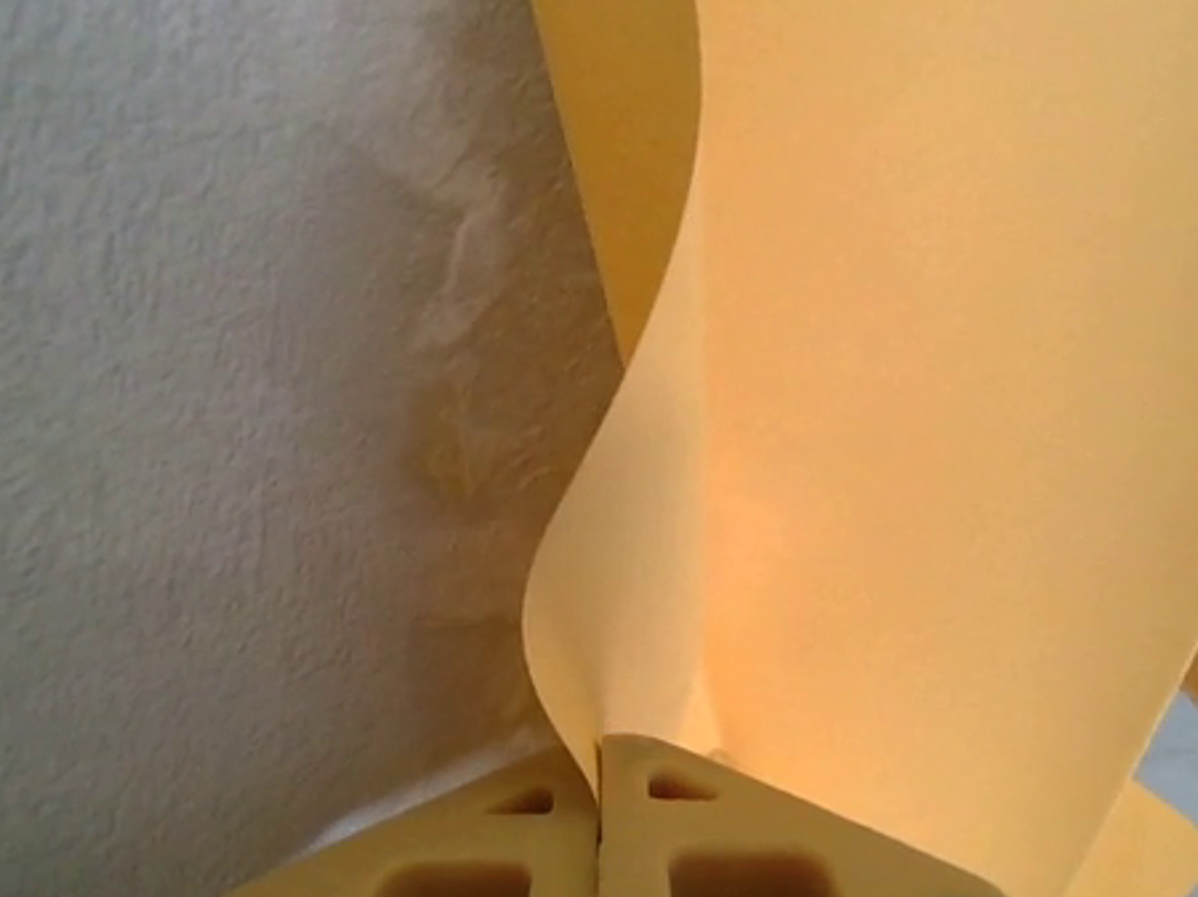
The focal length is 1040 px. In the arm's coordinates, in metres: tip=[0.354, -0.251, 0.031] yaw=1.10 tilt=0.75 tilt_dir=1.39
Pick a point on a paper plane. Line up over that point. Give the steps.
Paper plane: at (997, 389)
Where the gripper would land: (502, 724)
Gap right in the picture: about 0.056 m
Gap up in the picture: about 0.029 m
Picture right, in the arm's axes = (cos(yaw), sin(yaw)) = (cos(1.10), sin(1.10)) = (0.454, 0.891)
Picture up, in the arm's axes = (-sin(yaw), cos(yaw)) = (-0.891, 0.454)
Move = gap right * picture right + gap up * picture up = 0.056 * (0.454, 0.891) + 0.029 * (-0.891, 0.454) = (0.000, 0.063) m
Target = tip + move = (0.354, -0.251) + (0.000, 0.063) = (0.354, -0.188) m
Length of the move = sqrt(0.000^2 + 0.063^2) = 0.063 m
Lined up to begin with (within 0.02 m)? 0.063 >= 0.02, so no
